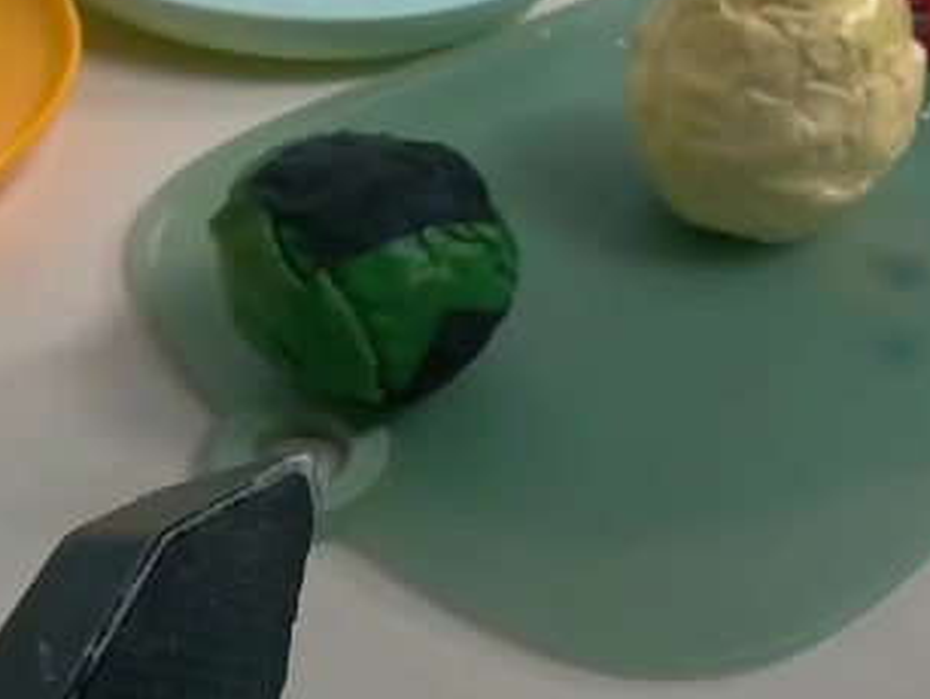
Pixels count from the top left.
### how wide the dark green toy is? Report lengths in centimetres. Digits only.
5.2

